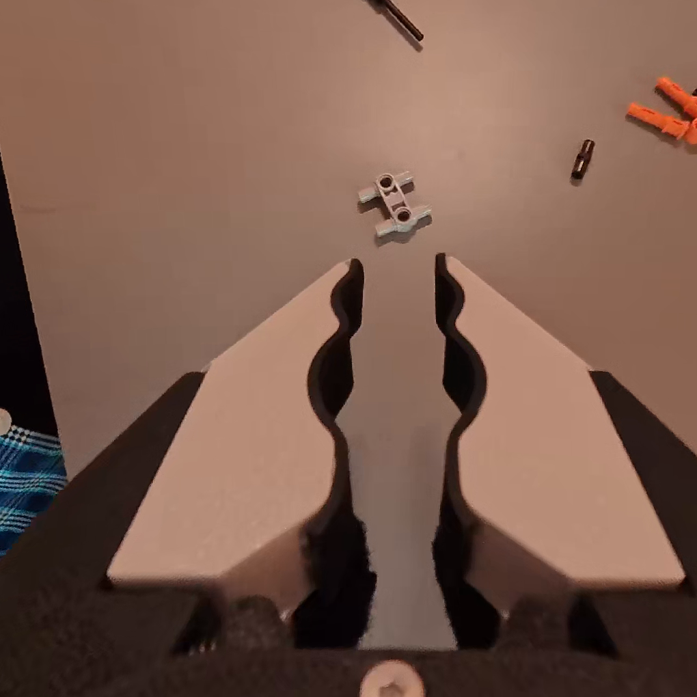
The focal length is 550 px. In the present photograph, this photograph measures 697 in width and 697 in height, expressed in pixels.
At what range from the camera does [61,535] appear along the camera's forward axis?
7.2 cm

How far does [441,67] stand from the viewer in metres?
0.228

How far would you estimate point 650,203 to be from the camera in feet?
0.675

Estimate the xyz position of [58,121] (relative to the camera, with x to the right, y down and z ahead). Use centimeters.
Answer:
(-12.2, -9.8, 24.2)

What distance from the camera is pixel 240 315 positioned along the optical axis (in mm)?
216

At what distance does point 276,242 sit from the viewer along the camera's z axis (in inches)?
8.68

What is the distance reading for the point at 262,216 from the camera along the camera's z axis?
223 millimetres

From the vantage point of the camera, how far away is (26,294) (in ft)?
0.875

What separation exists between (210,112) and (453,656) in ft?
0.767

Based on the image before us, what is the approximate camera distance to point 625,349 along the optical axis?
0.645 ft

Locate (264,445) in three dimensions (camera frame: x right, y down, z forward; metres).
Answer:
(-0.012, 0.013, 0.082)

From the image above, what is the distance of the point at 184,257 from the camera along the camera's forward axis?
8.80 inches

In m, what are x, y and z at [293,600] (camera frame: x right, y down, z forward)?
(-0.007, 0.033, 0.076)
